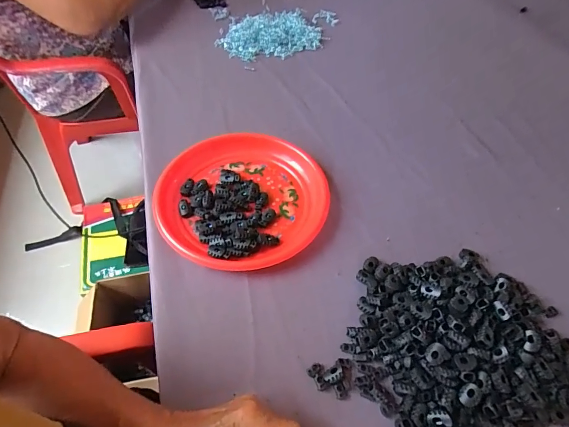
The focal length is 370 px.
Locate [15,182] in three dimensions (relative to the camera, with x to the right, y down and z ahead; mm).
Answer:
(-770, -88, 1046)

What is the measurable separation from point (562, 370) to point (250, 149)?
1.518 ft

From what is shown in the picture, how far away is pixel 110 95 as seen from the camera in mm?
898

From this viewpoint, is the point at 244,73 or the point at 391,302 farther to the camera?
the point at 244,73

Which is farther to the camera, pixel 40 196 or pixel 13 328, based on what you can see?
pixel 40 196

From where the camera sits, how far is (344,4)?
0.871m

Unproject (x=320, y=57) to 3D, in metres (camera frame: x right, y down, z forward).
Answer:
(0.074, -0.323, 0.758)

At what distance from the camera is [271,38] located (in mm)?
748

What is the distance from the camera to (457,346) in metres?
0.367

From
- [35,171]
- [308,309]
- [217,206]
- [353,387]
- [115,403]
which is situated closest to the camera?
[115,403]

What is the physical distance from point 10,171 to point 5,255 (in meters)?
0.268

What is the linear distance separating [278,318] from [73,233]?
0.949 meters

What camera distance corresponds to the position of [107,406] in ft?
1.026

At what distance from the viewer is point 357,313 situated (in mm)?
414

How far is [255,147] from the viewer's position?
55.5 cm

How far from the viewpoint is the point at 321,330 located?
40.7cm

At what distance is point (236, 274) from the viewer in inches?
17.13

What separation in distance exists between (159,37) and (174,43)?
0.158 ft

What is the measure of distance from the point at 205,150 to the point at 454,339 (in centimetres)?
40.7

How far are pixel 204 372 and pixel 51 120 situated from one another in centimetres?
87.2

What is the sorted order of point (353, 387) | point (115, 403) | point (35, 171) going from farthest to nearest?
point (35, 171)
point (353, 387)
point (115, 403)

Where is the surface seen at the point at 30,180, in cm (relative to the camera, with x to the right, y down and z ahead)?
(-73.0, -9.6, 105.1)

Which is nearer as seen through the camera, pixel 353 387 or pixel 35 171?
pixel 353 387
